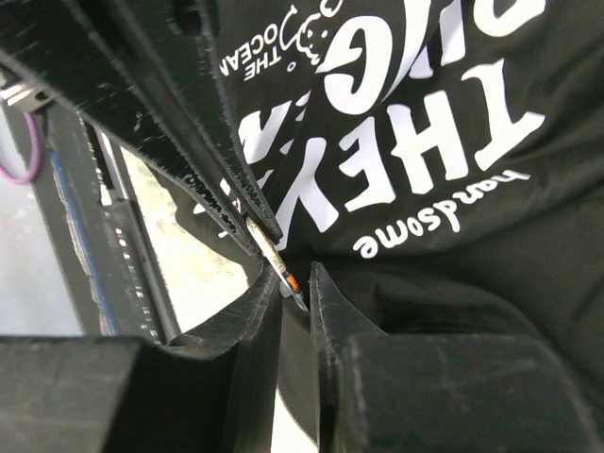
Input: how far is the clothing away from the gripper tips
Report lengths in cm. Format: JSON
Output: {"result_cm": 9.9}
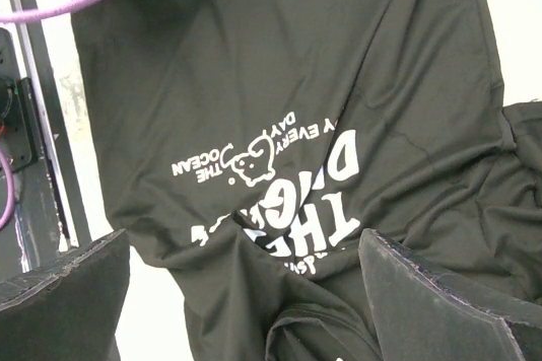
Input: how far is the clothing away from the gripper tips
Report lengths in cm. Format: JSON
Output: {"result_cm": 27.7}
